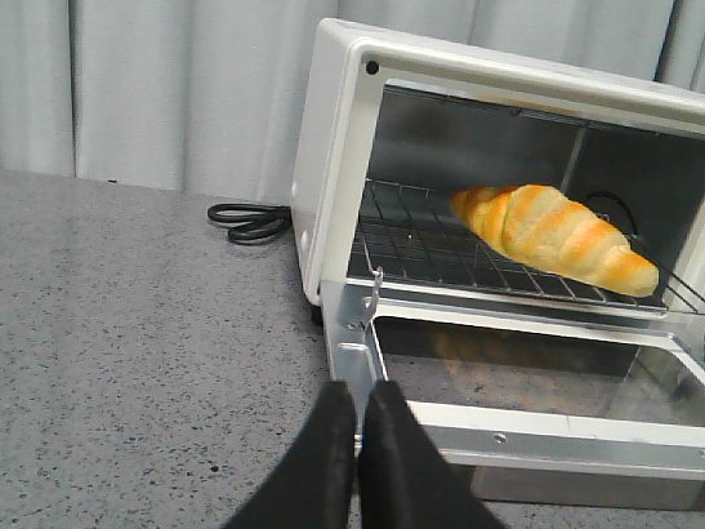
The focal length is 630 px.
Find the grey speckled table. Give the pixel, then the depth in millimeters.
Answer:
[106, 350], 392 millimeters

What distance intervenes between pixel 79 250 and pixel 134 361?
0.160m

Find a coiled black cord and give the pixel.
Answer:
(250, 223)

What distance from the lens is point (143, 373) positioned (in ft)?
1.238

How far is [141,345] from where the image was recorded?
403 millimetres

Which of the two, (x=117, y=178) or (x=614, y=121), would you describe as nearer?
(x=614, y=121)

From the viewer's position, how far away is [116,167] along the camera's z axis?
65.7 cm

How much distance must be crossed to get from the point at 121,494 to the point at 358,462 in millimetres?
234

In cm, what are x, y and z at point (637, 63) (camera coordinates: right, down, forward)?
(32.5, -22.9, 71.9)

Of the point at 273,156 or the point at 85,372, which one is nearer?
the point at 85,372

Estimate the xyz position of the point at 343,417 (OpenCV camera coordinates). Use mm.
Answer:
(-1, 23, 97)

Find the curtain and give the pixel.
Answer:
(116, 66)

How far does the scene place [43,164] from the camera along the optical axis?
0.646 m

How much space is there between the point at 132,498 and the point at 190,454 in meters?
0.038

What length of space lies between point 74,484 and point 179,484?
4.6 centimetres

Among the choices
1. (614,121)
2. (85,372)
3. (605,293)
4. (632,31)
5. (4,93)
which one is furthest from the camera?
(632,31)

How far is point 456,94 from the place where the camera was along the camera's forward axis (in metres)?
0.397

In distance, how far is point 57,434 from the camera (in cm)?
32.1

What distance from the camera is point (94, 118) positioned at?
63.4 cm

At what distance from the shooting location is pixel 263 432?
0.348m
